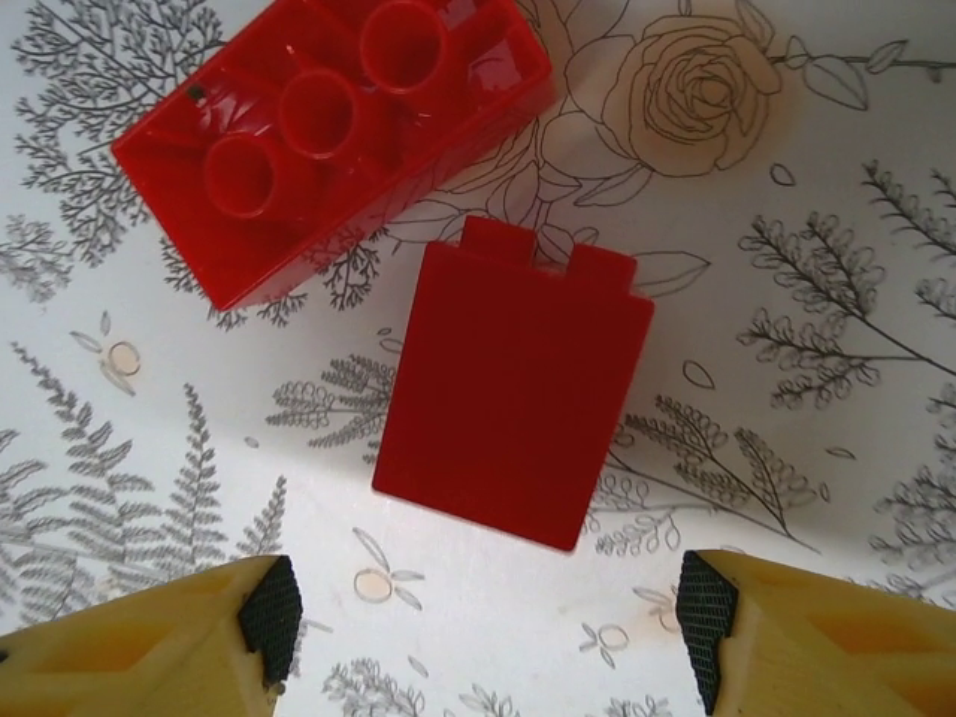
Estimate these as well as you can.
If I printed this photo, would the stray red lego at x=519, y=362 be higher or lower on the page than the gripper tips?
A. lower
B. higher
B.
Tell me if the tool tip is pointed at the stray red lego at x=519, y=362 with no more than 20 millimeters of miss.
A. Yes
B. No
B.
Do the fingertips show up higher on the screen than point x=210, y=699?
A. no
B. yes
B.
